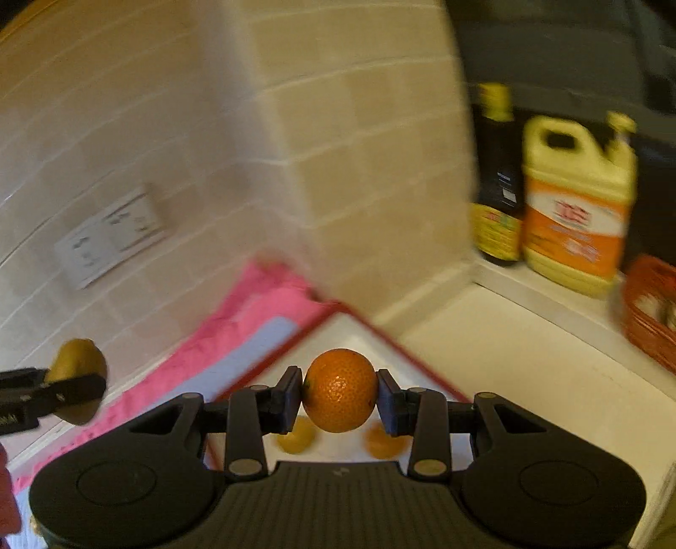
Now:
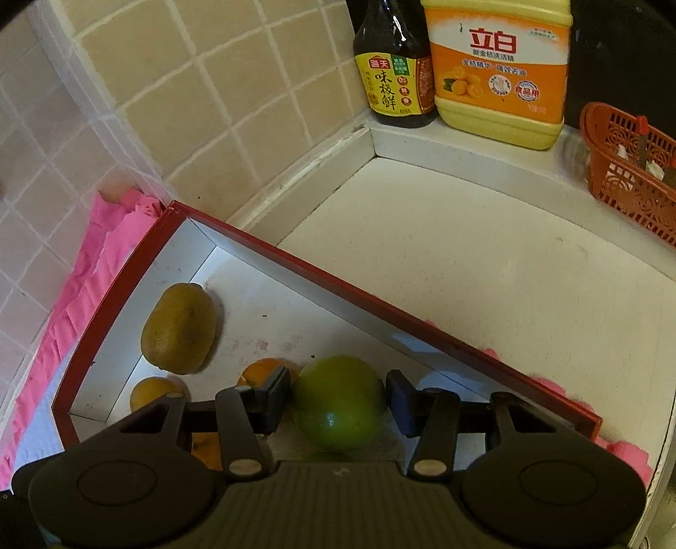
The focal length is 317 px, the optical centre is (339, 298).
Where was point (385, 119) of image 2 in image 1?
[487, 257]
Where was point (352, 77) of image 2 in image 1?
[468, 220]
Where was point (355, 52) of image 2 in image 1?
[474, 201]
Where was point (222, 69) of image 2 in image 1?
[384, 210]
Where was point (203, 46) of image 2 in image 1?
[374, 190]
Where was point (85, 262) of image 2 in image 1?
[227, 310]
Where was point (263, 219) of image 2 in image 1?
[389, 321]
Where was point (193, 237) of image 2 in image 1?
[342, 326]
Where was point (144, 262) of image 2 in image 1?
[306, 335]
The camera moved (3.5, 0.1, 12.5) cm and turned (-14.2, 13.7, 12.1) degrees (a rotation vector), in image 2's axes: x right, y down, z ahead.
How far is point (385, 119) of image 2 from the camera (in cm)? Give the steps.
Same point in image 1: (487, 257)
Lens distortion: too large to triangulate
Depth ~ 33.4 cm
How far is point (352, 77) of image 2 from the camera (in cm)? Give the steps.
Same point in image 1: (468, 220)
Lens distortion: too large to triangulate
Depth ~ 30.2 cm
